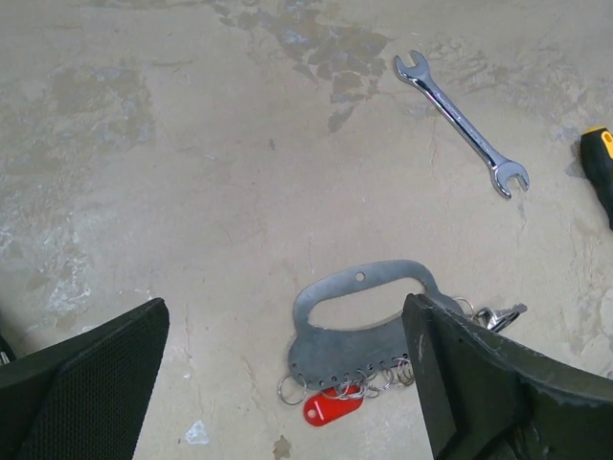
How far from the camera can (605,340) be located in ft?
1.188

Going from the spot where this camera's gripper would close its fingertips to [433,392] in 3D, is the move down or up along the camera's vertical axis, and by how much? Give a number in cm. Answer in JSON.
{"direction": "down", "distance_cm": 2.0}

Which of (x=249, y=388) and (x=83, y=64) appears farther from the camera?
(x=83, y=64)

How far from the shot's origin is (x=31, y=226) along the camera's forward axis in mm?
312

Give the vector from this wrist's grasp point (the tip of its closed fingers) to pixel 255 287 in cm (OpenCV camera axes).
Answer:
(-3.5, 2.0, 17.9)

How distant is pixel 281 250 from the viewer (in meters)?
0.336

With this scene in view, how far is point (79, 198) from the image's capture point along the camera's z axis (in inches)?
12.66

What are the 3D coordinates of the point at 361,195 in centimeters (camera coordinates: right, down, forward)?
(4.8, -2.9, 35.6)

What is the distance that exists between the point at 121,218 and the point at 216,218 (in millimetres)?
73

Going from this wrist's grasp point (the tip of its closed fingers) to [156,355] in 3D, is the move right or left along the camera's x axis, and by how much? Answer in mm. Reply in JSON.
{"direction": "left", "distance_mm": 40}

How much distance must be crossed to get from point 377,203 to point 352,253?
5.0 centimetres

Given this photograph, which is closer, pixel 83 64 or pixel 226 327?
pixel 226 327

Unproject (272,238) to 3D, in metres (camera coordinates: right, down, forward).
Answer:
(-0.028, 0.007, 0.337)

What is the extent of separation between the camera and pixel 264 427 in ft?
1.003

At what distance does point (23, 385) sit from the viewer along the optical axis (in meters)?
0.069

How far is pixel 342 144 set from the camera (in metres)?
0.364

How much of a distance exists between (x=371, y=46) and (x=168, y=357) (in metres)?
0.327

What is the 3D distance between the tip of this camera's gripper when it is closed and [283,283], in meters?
0.184

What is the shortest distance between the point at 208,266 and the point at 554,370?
0.900 ft

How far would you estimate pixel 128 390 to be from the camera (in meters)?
0.105

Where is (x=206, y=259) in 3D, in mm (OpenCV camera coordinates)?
(-79, 23, 326)

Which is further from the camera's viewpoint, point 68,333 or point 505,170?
point 505,170

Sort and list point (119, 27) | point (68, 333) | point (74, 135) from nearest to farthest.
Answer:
point (68, 333) → point (74, 135) → point (119, 27)

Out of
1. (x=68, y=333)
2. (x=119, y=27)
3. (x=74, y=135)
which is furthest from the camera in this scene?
(x=119, y=27)

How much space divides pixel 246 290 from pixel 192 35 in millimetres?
230

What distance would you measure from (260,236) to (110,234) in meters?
0.115

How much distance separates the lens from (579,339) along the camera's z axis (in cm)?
35.9
